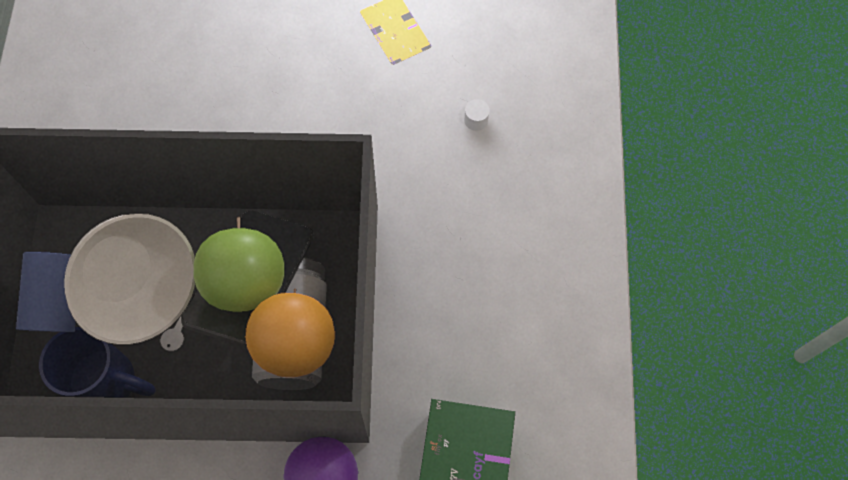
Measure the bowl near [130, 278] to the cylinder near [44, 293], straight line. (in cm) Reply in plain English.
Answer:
That's roughly 7.5 centimetres.
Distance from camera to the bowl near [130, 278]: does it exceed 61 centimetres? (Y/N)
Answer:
Y
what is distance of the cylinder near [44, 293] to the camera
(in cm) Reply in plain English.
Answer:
The camera is 84.5 centimetres from the cylinder near [44, 293].
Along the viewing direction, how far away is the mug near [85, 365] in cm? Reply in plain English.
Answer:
Its depth is about 95.8 centimetres.
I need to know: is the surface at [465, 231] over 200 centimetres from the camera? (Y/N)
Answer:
N
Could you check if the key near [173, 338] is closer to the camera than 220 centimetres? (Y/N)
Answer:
Y
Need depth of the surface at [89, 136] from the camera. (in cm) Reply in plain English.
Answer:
I'd estimate 87.2 centimetres.
